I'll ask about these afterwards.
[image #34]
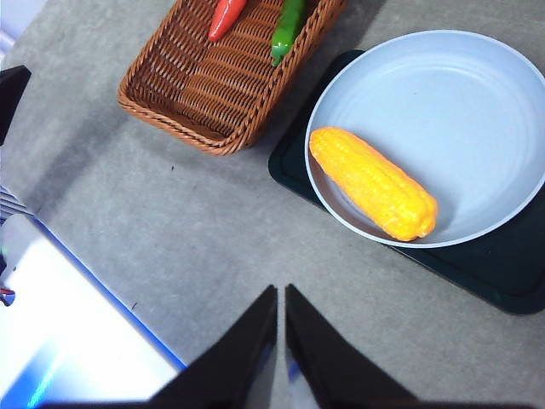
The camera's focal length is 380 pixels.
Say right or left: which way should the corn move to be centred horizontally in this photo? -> left
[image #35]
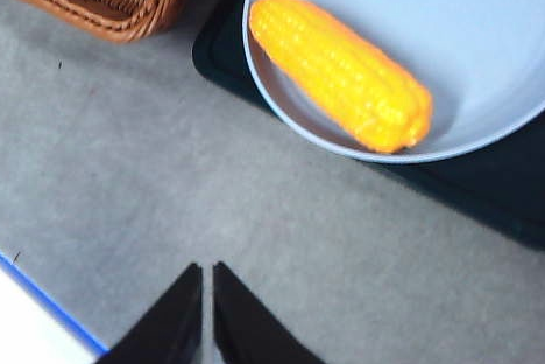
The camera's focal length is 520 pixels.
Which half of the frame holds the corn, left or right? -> right
